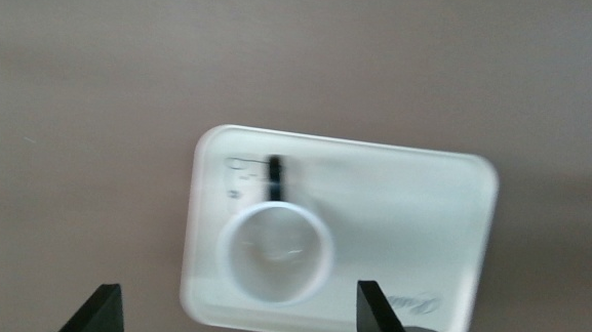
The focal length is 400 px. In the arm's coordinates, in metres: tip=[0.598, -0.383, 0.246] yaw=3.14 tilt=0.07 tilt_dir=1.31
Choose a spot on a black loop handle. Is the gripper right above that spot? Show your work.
Black loop handle: at (275, 180)
Going straight down, the gripper lands at: (261, 163)
Gap right in the image ≈ 0.015 m
Gap up in the image ≈ -0.017 m
Image right, in the arm's axes = (cos(yaw), sin(yaw)) = (cos(3.14), sin(3.14)) = (-1.000, 0.002)
Image up, in the arm's axes = (-sin(yaw), cos(yaw)) = (-0.002, -1.000)
Move = gap right × image right + gap up × image up = 0.015 × (-1.000, 0.002) + (-0.017) × (-0.002, -1.000) = (-0.015, 0.017) m
Goal = tip + move = (0.598, -0.383) + (-0.015, 0.017) = (0.583, -0.366) m
Length of the move = √((-0.015)² + 0.017²) = 0.023 m
Lined up (within 0.02 m)? 0.023 ≥ 0.02, so no
